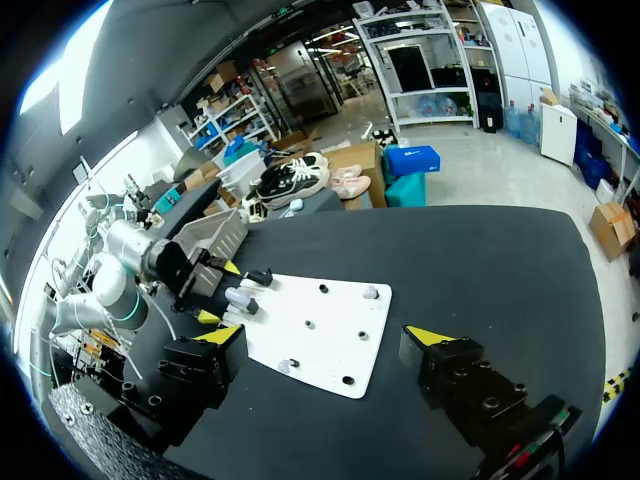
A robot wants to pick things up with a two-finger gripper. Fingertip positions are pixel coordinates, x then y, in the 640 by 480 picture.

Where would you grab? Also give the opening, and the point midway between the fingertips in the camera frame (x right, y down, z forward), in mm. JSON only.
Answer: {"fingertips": [[358, 300], [385, 293]], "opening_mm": 38, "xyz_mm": [64, 62, 277]}

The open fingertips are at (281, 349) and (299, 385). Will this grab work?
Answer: Yes

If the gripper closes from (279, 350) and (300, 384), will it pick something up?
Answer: Yes

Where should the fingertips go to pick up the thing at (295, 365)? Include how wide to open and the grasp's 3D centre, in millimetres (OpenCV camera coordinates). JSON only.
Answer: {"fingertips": [[284, 356], [295, 377]], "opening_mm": 36, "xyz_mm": [-47, 157, 252]}

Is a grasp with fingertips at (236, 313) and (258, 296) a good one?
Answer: Yes

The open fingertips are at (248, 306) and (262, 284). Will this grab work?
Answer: No

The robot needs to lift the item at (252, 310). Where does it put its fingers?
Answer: [[238, 315], [251, 293]]

